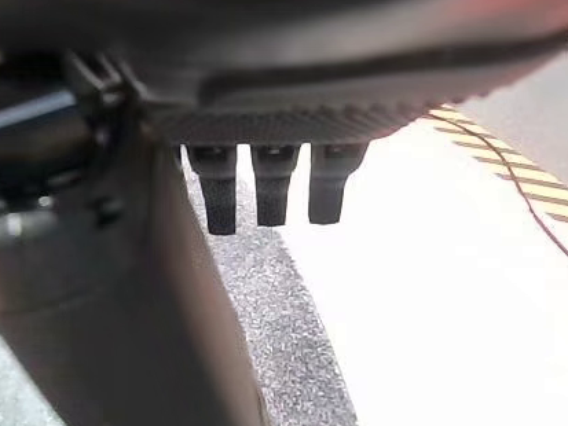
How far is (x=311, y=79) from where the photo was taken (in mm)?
55

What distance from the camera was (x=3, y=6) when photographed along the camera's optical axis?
1.71 inches

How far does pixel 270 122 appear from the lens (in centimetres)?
6.6

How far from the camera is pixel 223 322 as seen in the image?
7.0cm

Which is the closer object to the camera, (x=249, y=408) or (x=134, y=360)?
(x=134, y=360)

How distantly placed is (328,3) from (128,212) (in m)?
0.033

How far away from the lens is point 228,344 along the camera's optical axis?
70 millimetres

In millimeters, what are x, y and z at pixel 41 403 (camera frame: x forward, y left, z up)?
(445, 286, -224)

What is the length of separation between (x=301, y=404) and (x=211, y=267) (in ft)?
1.276

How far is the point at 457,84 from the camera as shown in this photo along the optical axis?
6.1 centimetres

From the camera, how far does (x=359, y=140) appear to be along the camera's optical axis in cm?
7.9

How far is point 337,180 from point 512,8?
3.04 inches

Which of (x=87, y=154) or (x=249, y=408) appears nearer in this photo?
(x=87, y=154)

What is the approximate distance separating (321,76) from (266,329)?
0.456m

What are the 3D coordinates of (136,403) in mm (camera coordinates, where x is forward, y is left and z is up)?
(55, 21, -27)

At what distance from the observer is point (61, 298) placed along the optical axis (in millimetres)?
47

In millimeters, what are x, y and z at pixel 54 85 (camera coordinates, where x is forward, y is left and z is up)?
(49, 28, 15)

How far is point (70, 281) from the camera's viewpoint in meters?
0.047
